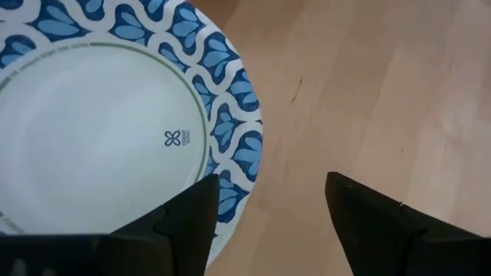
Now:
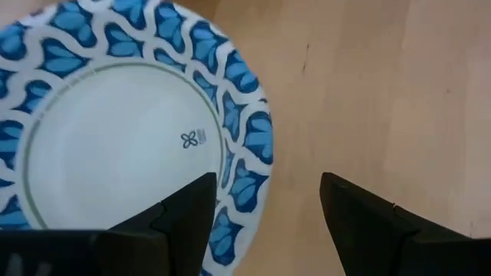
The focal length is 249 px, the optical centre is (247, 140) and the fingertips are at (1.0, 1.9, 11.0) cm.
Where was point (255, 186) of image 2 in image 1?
[236, 199]
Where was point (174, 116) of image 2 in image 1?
[162, 112]
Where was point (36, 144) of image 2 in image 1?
out of view
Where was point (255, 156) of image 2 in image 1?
[242, 171]
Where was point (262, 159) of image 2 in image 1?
[247, 176]
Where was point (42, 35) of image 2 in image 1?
out of view
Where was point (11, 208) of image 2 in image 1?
out of view
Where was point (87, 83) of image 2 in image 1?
[78, 53]
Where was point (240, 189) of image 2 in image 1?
[221, 199]
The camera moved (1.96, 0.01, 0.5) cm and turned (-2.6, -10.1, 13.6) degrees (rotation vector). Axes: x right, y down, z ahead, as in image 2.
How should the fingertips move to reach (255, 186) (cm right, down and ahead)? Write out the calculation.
Match in image 1: (236, 199)
Lens distortion: small
With the camera's turn undone = (236, 199) rotated by (2.6, 10.1, -13.6) degrees = (293, 184)
Disparity in x = 293 - 255 = 38 px
Pixels from centre = 293 - 247 = 46 px
Depth = (focal length * move right - pixels from centre * move ahead) / disparity = (249 * 1.96 - 46 * 0.5) / 38 = (488.04 - 23) / 38 = 465.04 / 38 = 12.2 cm
Right of the camera = (x - centre x) * depth / focal length = (255 - 247) * 12.2 / 249 = 0.4 cm
Down from the camera = (y - centre y) * depth / focal length = (186 - 140) * 12.2 / 249 = 2.3 cm
From the fingertips = (right, down, depth) - fingertips = (0.4, 2.3, 12.2) - (1.0, 1.9, 11.0) = (-0.6, 0.4, 1.2) cm
Between the fingers? maybe
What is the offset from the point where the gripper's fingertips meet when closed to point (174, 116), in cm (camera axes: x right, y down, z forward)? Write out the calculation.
Match in image 1: (162, 112)
Lens distortion: small
With the camera's turn undone = (162, 112) rotated by (2.6, 10.1, -13.6) degrees = (203, 117)
Disparity in x = 203 - 174 = 29 px
Pixels from centre = 203 - 247 = -44 px
Depth = (focal length * move right - pixels from centre * move ahead) / disparity = (249 * 1.96 - (-44) * 0.5) / 29 = (488.04 - (-22)) / 29 = 510.04 / 29 = 17.6 cm
Right of the camera = (x - centre x) * depth / focal length = (174 - 247) * 17.6 / 249 = -5.2 cm
Down from the camera = (y - centre y) * depth / focal length = (116 - 140) * 17.6 / 249 = -1.7 cm
From the fingertips = (right, down, depth) - fingertips = (-5.2, -1.7, 17.6) - (1.0, 1.9, 11.0) = (-6.2, -3.6, 6.6) cm
Between the fingers? no
